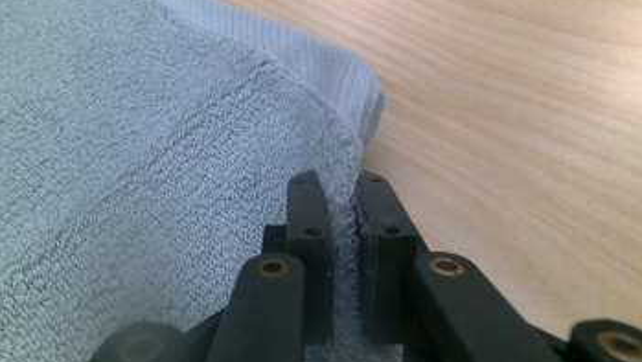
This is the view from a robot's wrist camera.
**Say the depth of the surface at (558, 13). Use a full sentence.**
The surface at (558, 13) is at a depth of 167 millimeters.

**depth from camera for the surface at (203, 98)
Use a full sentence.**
Along the camera's viewing axis, the surface at (203, 98) is 161 millimeters out.

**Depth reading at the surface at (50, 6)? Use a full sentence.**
From the lens, the surface at (50, 6) is about 194 millimeters away.

